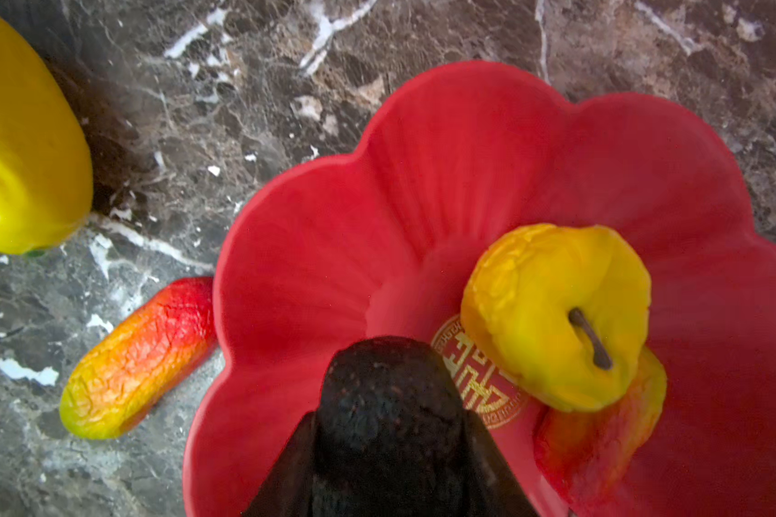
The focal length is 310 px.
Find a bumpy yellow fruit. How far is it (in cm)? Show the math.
Position in the image: (49, 190)
Edges: (21, 37), (21, 253)
Size in pixels = 253 - 37 = 216 px
Physical size ≈ 9.3 cm
Distance from the camera = focal length · physical size / size in pixels = 310 · 9.3 / 216 = 13.3 cm
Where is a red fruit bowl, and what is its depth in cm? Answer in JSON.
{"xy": [354, 248], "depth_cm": 14.4}
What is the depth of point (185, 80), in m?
0.161
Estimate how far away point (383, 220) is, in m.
0.145
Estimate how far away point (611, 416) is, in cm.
13.1
